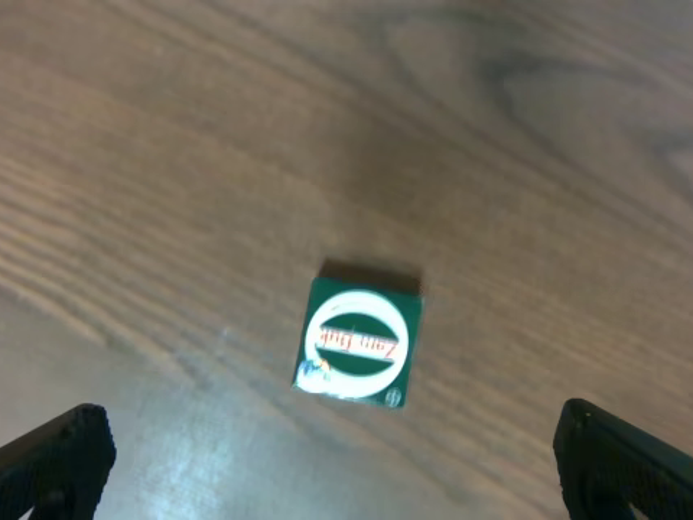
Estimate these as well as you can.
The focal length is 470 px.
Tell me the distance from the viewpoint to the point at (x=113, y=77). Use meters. about 0.294 m
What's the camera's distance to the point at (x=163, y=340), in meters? about 0.280 m
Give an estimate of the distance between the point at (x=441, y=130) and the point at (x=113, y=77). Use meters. about 0.213 m
